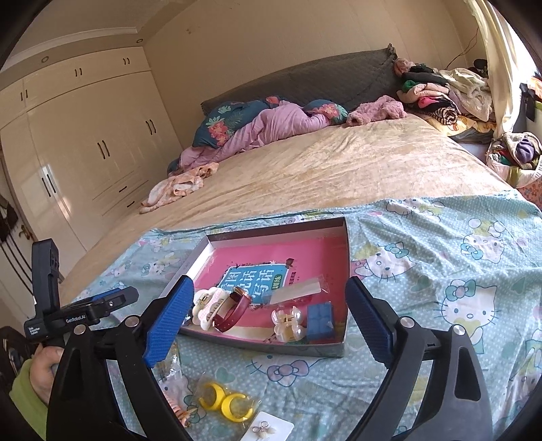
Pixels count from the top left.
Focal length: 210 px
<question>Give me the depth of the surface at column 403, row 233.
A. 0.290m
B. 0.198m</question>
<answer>A. 0.290m</answer>
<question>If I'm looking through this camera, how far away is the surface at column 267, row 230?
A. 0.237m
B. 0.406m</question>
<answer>B. 0.406m</answer>
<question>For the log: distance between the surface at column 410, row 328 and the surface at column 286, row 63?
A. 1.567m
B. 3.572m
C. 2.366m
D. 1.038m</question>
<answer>C. 2.366m</answer>
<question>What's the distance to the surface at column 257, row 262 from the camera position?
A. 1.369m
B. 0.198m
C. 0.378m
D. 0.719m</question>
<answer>C. 0.378m</answer>
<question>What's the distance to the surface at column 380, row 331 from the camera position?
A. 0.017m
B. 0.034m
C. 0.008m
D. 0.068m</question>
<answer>D. 0.068m</answer>
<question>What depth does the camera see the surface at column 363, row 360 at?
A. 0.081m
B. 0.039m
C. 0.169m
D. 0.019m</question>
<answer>C. 0.169m</answer>
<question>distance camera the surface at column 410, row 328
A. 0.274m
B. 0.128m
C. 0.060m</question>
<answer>C. 0.060m</answer>
